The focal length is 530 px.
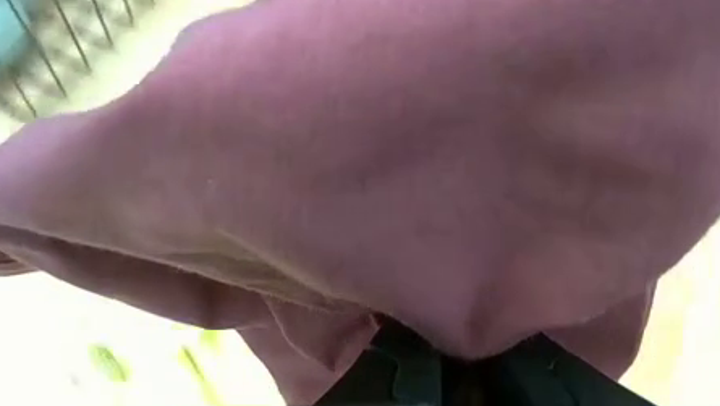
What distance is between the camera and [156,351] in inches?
11.56

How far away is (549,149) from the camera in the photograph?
0.076 metres

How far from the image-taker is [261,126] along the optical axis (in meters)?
0.082

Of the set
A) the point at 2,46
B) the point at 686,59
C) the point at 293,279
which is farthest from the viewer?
the point at 2,46

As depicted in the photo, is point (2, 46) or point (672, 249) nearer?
point (672, 249)

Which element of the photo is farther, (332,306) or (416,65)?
(332,306)

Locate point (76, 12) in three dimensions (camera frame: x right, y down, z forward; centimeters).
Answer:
(-21.3, -14.4, 41.5)

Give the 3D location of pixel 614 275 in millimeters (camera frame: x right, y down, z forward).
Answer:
(41, 12, 82)

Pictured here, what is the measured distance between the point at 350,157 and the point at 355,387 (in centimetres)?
3.3

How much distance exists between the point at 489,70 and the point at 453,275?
3.1cm

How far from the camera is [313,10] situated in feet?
0.274

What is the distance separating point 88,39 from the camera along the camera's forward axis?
402 millimetres

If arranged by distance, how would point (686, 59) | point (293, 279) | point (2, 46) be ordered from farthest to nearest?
point (2, 46) → point (293, 279) → point (686, 59)

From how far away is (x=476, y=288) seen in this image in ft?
0.260

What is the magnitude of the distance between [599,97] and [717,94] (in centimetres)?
1.9

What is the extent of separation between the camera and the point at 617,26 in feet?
0.229

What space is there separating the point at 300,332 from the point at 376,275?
3.6 cm

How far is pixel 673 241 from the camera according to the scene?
81 mm

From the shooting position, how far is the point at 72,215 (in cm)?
10.2

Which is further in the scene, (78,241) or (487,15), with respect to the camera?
(78,241)

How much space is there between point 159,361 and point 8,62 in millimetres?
246

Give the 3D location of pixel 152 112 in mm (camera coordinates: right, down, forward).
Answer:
(-34, -15, 89)

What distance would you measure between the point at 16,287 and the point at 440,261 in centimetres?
31.1
